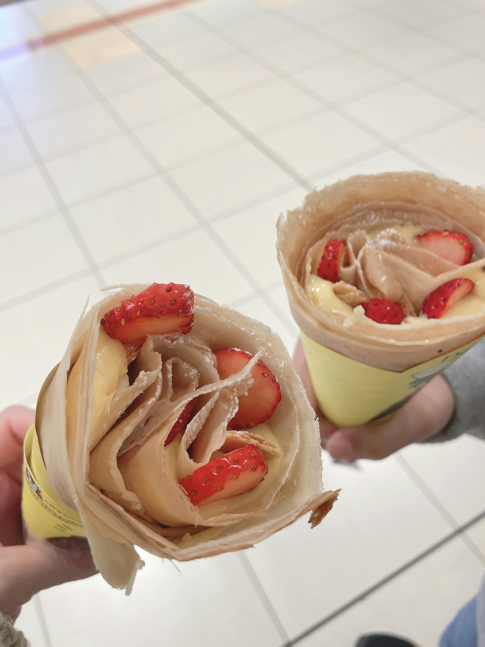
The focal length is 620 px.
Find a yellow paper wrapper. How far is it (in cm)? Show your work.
Pixel: (44, 497)
Opposite edges: (27, 433), (59, 536)
Size in the image = sqrt((59 - 27)^2 + (536 - 433)^2) = 108 px
Physical size: about 5.3 cm
Depth = focal length * physical size / size in the image = 620 * 5.3 / 108 = 30.4 cm
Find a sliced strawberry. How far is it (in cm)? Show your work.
Pixel: (151, 313)
Opposite edges: (104, 328), (193, 300)
Size in the image = sqrt((193 - 104)^2 + (328 - 300)^2) = 93 px
Physical size: about 3.6 cm
Depth = focal length * physical size / size in the image = 620 * 3.6 / 93 = 24.0 cm
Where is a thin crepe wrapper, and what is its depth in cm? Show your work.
Pixel: (134, 528)
Opposite edges: (44, 450), (318, 450)
Size in the image = 318 - 44 = 274 px
Physical size: about 10.5 cm
Depth = focal length * physical size / size in the image = 620 * 10.5 / 274 = 23.8 cm
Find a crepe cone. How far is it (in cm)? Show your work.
Pixel: (138, 459)
Opposite edges: (26, 477), (313, 417)
Size in the image = sqrt((313 - 26)^2 + (477 - 417)^2) = 293 px
Physical size: about 11.4 cm
Depth = focal length * physical size / size in the image = 620 * 11.4 / 293 = 24.1 cm
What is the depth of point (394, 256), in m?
0.331
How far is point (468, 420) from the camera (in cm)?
42.0
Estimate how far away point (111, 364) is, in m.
0.237
